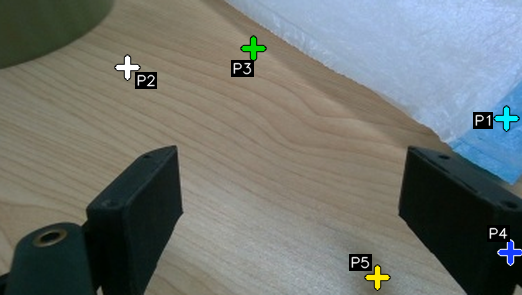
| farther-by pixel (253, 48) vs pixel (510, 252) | 0.14 metres |
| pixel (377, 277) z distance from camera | 0.11 metres |
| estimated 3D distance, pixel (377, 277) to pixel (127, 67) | 0.19 metres |
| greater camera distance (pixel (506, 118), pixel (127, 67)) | Pixel (127, 67) |
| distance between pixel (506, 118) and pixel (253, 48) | 0.15 metres |
